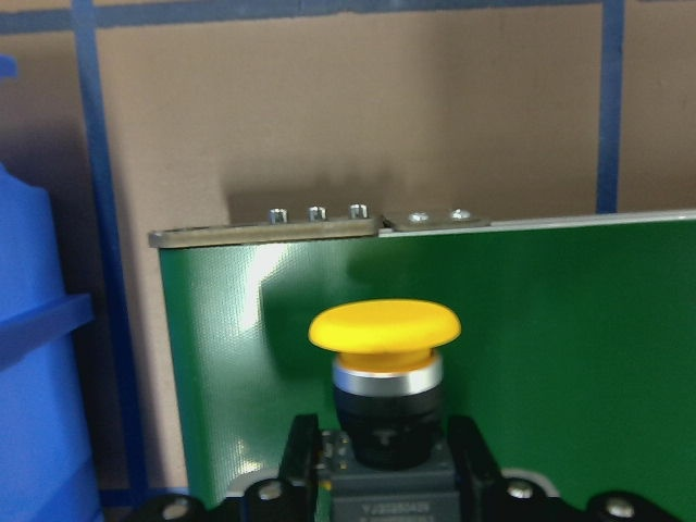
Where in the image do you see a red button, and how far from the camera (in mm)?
Not in view
How far do you reckon the surface at (x=497, y=322) is from the surface at (x=429, y=370)?
52 millimeters
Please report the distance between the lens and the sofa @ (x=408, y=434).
Not found
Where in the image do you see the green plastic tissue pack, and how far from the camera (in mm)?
Not in frame
